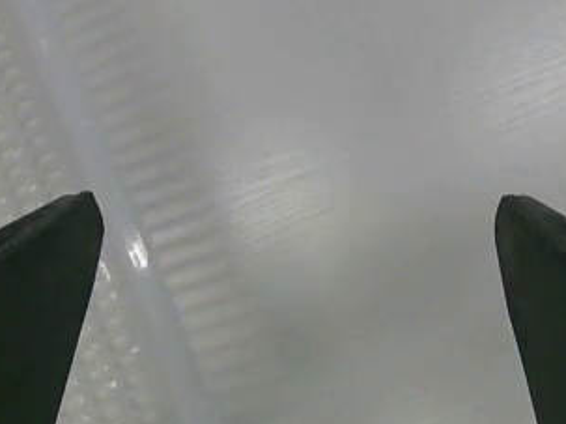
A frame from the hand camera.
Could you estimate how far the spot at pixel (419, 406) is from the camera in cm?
34.6 cm.
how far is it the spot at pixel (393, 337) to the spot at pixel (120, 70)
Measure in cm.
18.5 cm.
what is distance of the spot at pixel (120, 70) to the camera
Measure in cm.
36.1 cm.
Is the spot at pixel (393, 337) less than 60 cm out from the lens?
Yes.
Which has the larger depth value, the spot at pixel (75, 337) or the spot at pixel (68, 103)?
The spot at pixel (68, 103).
